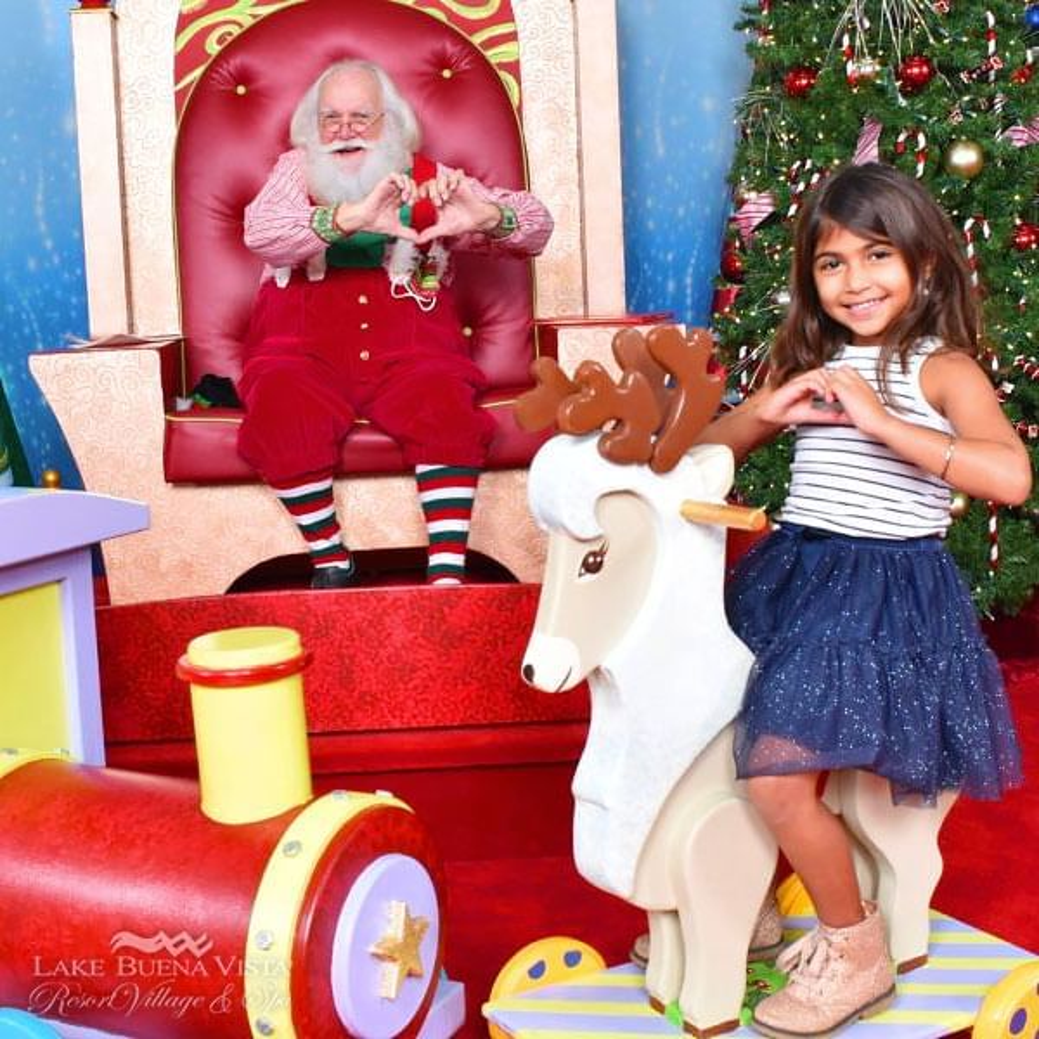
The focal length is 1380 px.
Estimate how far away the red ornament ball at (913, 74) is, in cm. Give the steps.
Edge pixels: (915, 54), (915, 94)
True size ≈ 8.3 cm
Apparent size = 94 - 54 = 40 px
Distance from the camera = focal length * true size / apparent size = 1380 * 8.3 / 40 = 286.4 cm
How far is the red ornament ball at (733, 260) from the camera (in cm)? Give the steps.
Edge pixels: (732, 242), (730, 283)
True size ≈ 9.9 cm
Apparent size = sqrt((732 - 730)^2 + (283 - 242)^2) = 41 px
Distance from the camera = focal length * true size / apparent size = 1380 * 9.9 / 41 = 333.2 cm
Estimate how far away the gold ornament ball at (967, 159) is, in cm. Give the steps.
Edge pixels: (965, 140), (965, 178)
True size ≈ 7.8 cm
Apparent size = 178 - 140 = 38 px
Distance from the camera = focal length * true size / apparent size = 1380 * 7.8 / 38 = 283.3 cm
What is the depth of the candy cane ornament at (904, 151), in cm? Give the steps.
Edge pixels: (918, 127), (918, 179)
True size ≈ 10.7 cm
Apparent size = 179 - 127 = 52 px
Distance from the camera = focal length * true size / apparent size = 1380 * 10.7 / 52 = 284.0 cm
